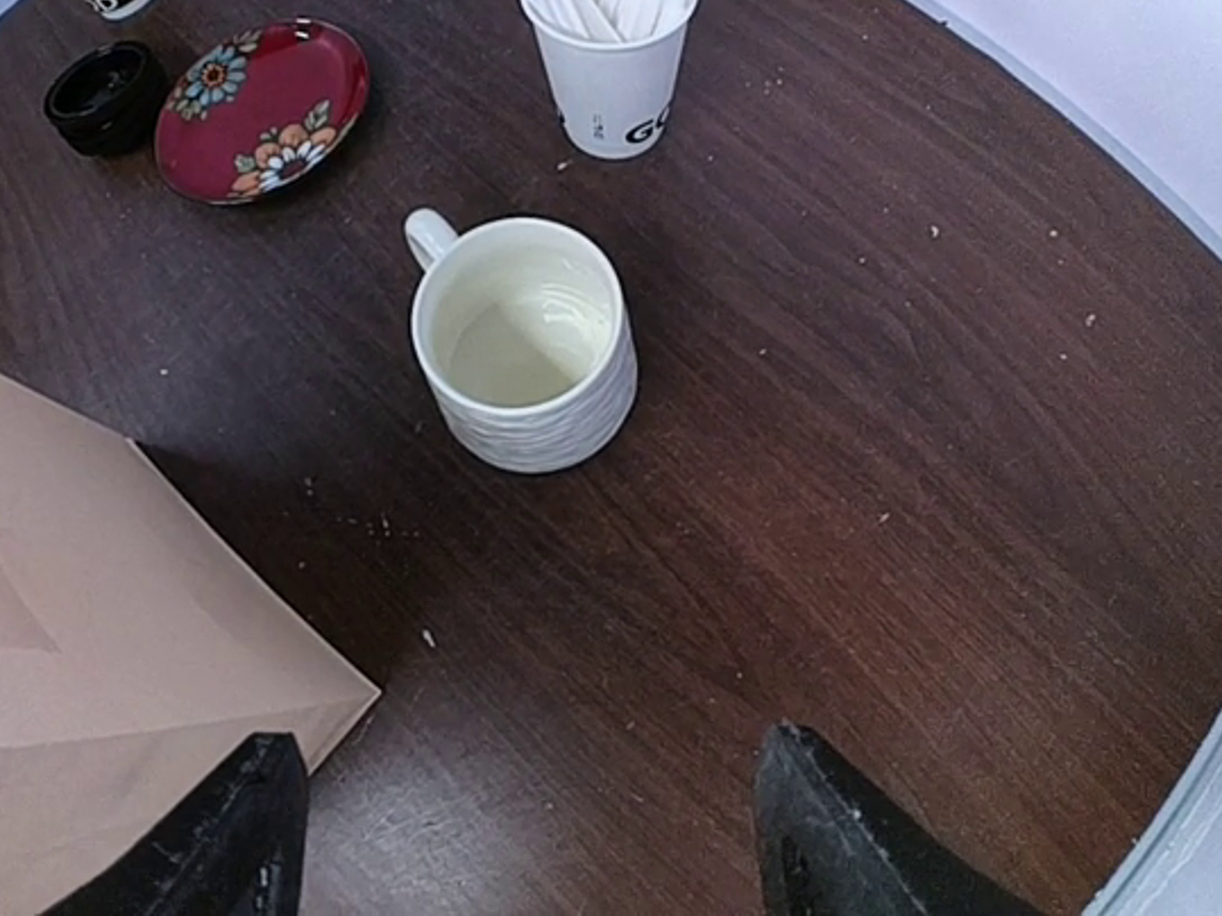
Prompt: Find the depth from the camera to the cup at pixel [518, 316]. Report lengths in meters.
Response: Roughly 0.370 meters.

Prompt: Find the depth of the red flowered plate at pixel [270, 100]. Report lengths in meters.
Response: Roughly 0.484 meters.

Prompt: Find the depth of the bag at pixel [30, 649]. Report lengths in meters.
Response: Roughly 0.146 meters.

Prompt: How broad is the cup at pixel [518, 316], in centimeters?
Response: Roughly 8.9 centimeters.

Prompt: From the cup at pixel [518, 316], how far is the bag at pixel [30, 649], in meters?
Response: Roughly 0.267 meters.

